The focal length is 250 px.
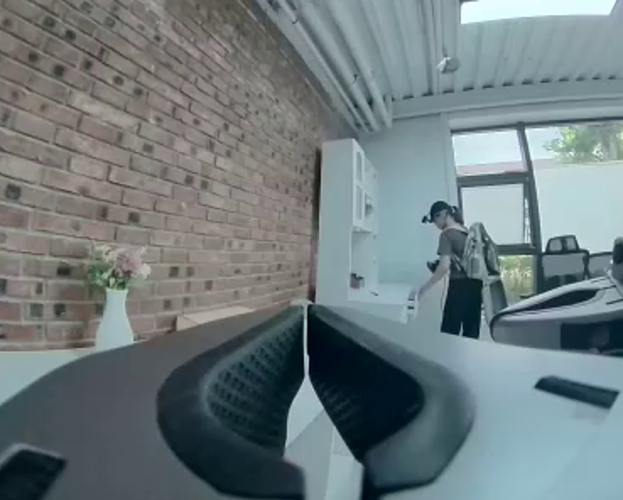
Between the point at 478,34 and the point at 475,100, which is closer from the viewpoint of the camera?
the point at 478,34

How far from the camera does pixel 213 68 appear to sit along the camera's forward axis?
3.048 ft

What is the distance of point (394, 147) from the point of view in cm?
292.4

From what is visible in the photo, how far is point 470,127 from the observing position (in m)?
2.762

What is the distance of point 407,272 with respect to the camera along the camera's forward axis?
286.5 cm

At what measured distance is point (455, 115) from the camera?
8.594 feet

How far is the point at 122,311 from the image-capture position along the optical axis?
0.628 meters

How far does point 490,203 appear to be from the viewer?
9.159 ft

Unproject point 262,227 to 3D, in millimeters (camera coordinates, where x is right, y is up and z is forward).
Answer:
(-272, 122, 1405)

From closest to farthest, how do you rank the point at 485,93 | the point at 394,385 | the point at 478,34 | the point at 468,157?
the point at 394,385
the point at 478,34
the point at 485,93
the point at 468,157

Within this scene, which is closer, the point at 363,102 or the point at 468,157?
the point at 363,102

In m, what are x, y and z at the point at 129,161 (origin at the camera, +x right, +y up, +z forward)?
(-0.603, 0.262, 0.692)

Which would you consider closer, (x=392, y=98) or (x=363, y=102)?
(x=363, y=102)

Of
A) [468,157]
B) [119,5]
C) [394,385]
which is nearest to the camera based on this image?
[394,385]

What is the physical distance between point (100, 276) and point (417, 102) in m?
3.398

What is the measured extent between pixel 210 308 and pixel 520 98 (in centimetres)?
365.1

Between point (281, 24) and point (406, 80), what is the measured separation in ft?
5.711

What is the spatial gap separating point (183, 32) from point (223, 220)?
0.857 m

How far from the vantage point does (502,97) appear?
88.22 inches

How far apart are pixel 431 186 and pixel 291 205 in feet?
6.396

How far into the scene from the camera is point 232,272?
1.214m

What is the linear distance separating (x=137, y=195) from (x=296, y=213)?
3.606 feet

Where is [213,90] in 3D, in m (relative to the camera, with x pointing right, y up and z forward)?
(-0.452, 0.705, 0.954)
